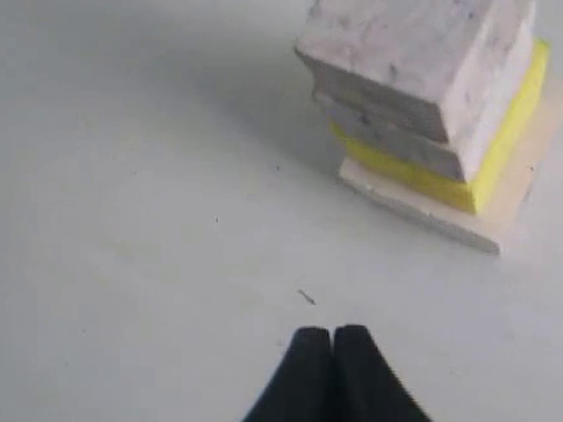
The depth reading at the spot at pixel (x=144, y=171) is 0.424 m.
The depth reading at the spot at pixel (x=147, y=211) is 0.420 m.
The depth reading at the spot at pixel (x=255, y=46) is 0.409 m.
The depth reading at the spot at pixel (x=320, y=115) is 0.387 m.
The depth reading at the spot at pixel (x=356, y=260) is 0.366 m.
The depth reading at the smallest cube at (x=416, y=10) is 0.137 m.
